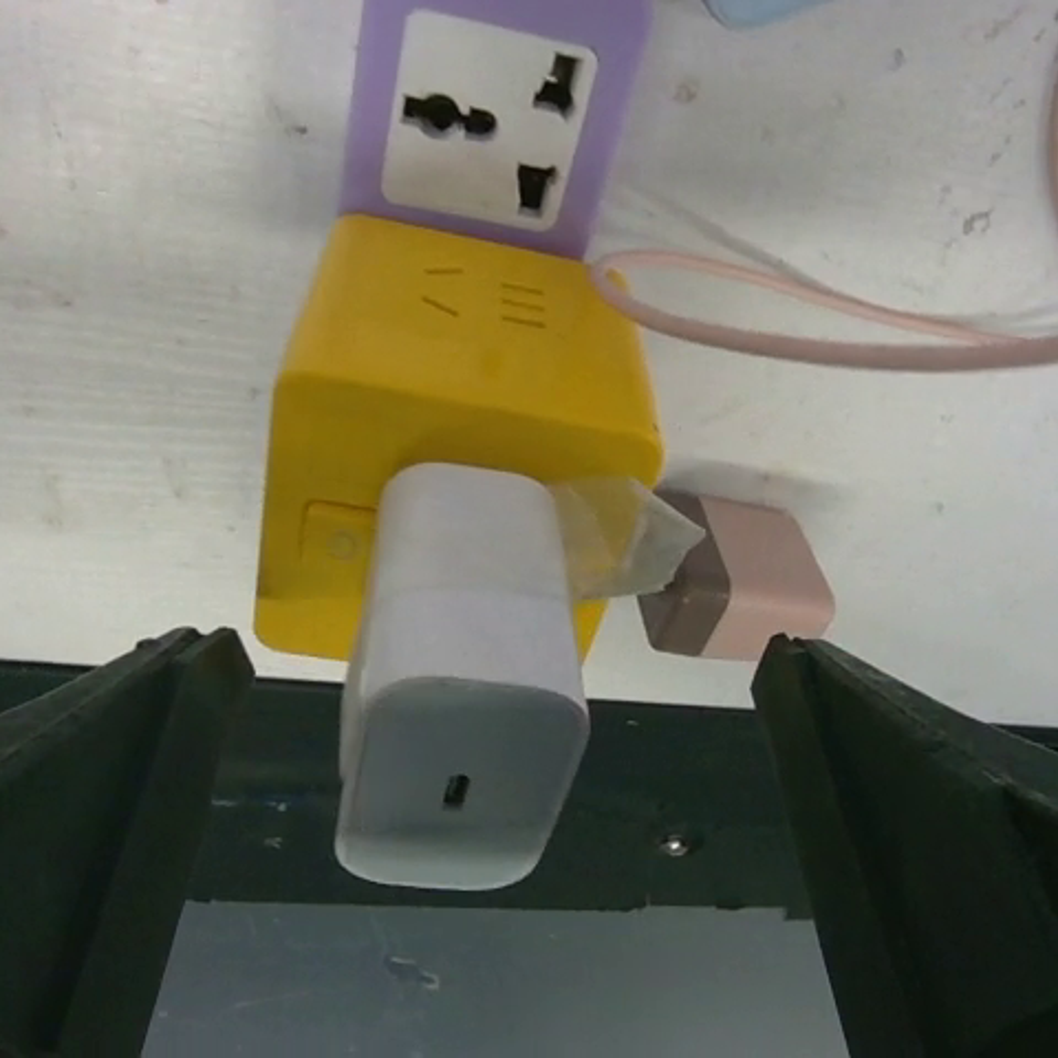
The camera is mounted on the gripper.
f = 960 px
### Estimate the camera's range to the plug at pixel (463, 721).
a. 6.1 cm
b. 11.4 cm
b

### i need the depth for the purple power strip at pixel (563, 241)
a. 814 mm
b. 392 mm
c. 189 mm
c

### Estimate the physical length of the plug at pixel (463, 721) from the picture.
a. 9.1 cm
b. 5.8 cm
b

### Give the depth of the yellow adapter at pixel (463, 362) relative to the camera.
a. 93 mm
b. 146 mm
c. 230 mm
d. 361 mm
b

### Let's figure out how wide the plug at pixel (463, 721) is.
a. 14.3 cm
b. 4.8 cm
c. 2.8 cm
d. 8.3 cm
c

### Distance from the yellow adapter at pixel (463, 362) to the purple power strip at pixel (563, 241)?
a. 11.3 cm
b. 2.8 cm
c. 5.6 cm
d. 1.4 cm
c

